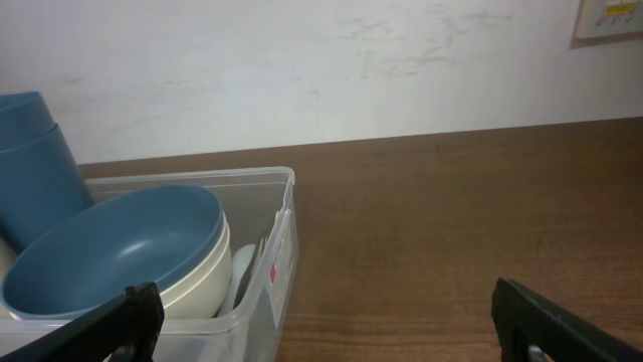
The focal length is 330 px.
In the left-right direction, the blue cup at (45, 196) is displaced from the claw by 25.3 cm to the left.
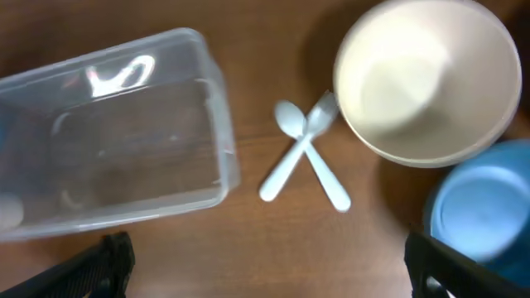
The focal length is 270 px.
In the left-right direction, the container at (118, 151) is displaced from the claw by 21.5 cm to the left.
